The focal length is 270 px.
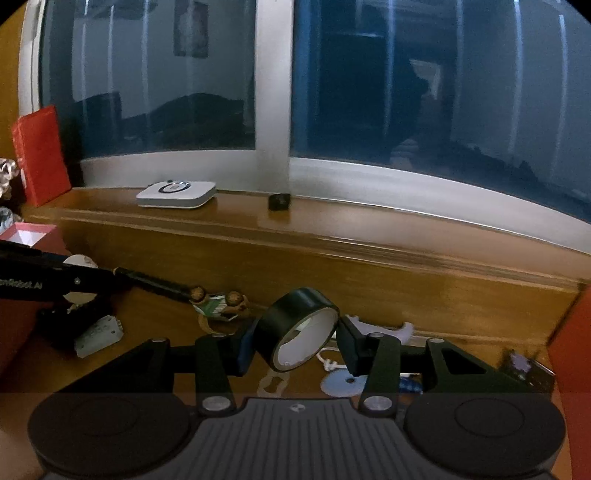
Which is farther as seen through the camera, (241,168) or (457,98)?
(241,168)

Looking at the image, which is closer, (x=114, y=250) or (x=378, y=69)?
(x=378, y=69)

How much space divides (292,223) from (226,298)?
10.0 centimetres

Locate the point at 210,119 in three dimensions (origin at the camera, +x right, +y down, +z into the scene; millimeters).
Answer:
(-124, -194, 339)

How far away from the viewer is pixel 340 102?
0.891ft

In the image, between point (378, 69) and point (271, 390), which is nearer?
point (271, 390)

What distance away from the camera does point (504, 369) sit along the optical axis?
0.210 m

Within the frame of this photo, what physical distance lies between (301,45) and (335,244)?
0.228 m

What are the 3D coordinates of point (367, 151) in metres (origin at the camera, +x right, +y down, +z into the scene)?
(0.080, -0.123, 0.294)

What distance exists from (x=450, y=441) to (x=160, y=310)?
0.317 m

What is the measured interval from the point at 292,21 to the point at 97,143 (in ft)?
1.433

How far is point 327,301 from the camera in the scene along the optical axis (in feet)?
0.414

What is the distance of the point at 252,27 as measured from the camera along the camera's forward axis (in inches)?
9.71

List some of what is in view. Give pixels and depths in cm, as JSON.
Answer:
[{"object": "ball", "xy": [78, 297], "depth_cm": 15.5}]

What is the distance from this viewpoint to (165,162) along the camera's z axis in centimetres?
38.8

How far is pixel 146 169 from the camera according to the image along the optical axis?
0.403 meters

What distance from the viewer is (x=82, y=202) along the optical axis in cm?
33.7

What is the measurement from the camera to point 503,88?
0.672ft
